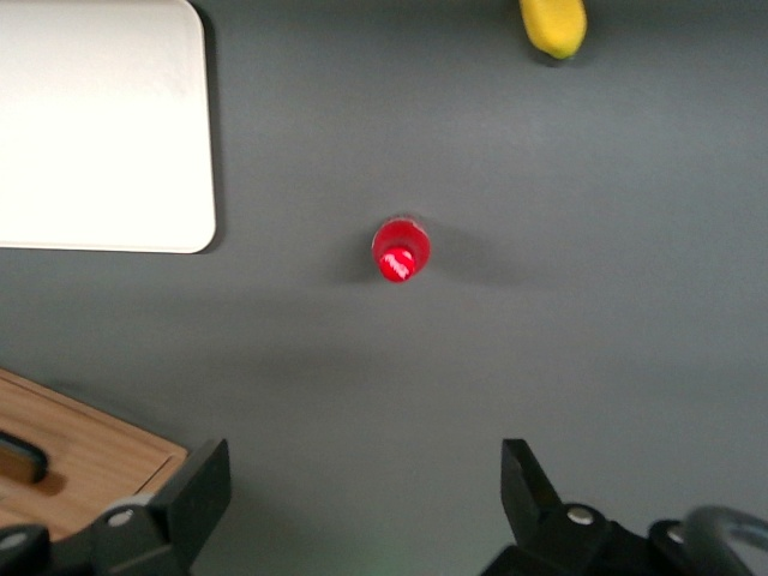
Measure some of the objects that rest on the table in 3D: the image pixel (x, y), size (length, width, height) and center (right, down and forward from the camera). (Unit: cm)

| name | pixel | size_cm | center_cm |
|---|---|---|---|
| red bottle | [401, 247] | [4.3, 3.8, 19.1] | [1.7, -4.6, 42.4] |

